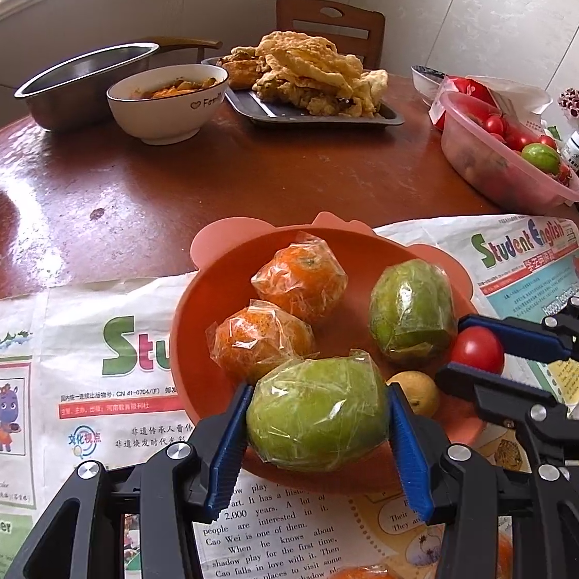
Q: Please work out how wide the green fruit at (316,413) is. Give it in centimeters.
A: 4.7 centimetres
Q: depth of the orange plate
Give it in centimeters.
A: 14.8 centimetres
